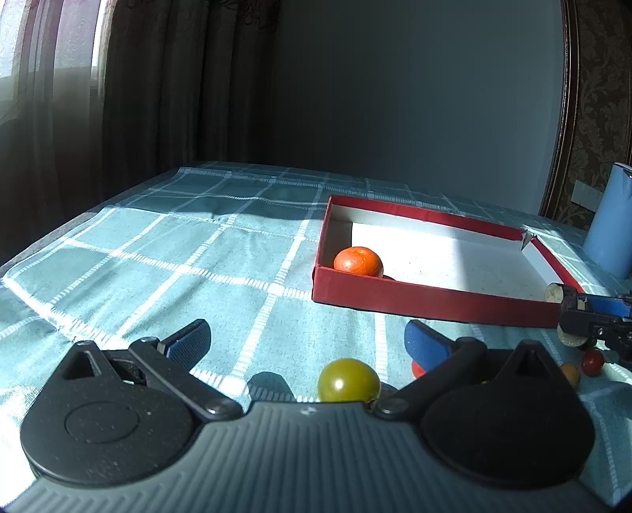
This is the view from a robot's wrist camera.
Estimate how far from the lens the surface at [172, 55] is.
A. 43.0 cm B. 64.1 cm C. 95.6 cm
B. 64.1 cm
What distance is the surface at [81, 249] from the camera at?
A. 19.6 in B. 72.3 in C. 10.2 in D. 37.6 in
C. 10.2 in
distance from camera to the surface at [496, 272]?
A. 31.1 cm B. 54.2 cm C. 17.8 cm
A. 31.1 cm
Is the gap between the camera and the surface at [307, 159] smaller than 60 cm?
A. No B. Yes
A. No
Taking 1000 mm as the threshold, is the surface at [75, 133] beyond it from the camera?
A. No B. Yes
A. No
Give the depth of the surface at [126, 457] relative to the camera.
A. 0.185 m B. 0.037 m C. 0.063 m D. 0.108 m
B. 0.037 m
